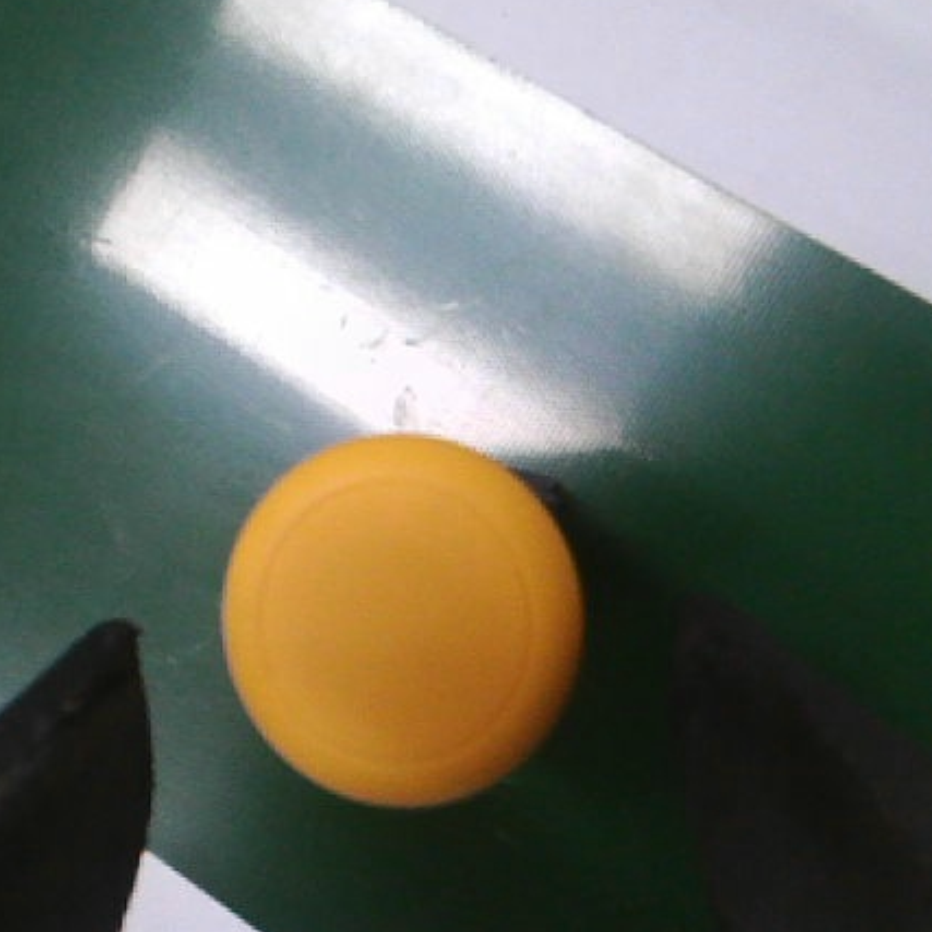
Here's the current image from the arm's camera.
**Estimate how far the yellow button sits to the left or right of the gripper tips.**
Left 0.2 centimetres.

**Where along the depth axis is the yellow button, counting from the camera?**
10.8 centimetres.

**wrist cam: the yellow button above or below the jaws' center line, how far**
Up 1.2 centimetres.

